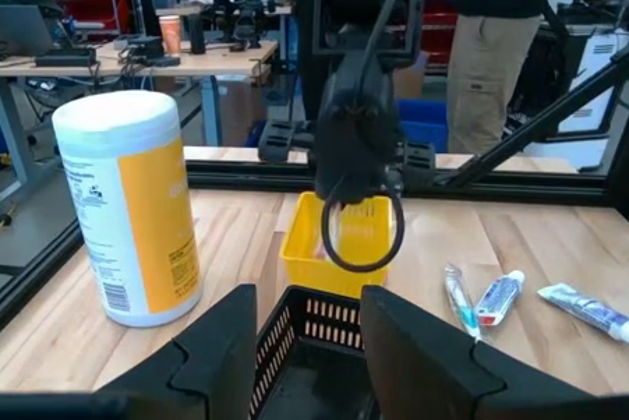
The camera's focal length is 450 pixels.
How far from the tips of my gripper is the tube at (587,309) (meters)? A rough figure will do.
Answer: The gap is 0.44 m.
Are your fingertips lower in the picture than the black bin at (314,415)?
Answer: No.
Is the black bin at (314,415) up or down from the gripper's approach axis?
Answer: Move the gripper down.
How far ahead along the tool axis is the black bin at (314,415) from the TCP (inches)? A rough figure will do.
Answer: 8 in in the pointing direction.
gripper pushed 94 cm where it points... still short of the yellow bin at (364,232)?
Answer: No.
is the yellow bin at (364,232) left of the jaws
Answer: No.
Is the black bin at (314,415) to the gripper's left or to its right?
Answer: From what I can see, right.
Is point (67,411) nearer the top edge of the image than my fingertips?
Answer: No.
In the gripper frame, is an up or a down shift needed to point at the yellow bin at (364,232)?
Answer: Move down.
